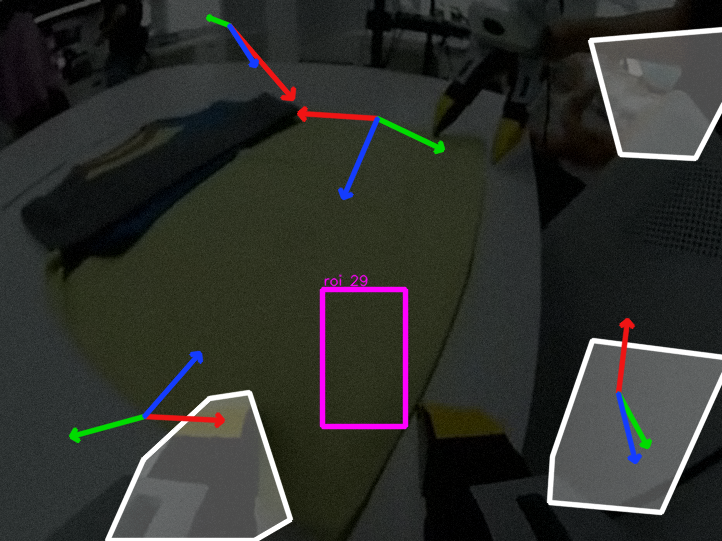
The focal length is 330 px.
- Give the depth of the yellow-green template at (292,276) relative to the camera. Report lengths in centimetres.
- 17.8 cm
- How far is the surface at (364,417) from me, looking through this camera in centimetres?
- 12.6 cm
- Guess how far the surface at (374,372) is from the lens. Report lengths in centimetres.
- 14.1 cm
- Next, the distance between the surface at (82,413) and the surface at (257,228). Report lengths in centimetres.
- 15.5 cm
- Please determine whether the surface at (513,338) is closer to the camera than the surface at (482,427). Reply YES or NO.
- NO
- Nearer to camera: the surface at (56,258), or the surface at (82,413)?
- the surface at (82,413)
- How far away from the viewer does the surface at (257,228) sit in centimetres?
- 20.6 cm
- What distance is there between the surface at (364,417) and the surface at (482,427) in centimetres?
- 5.2 cm
